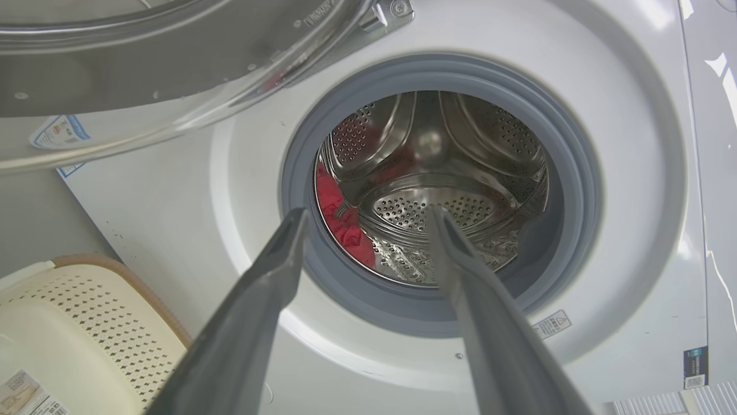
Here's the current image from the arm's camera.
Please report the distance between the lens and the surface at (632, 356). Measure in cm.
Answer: 32.9cm.
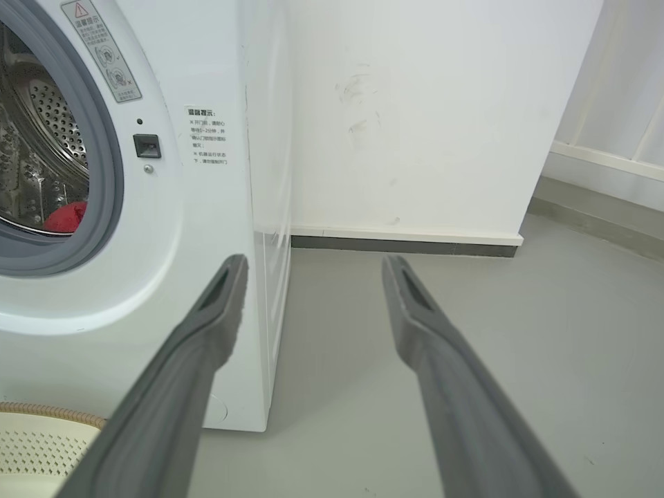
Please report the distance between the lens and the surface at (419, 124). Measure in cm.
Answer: 88.1cm.
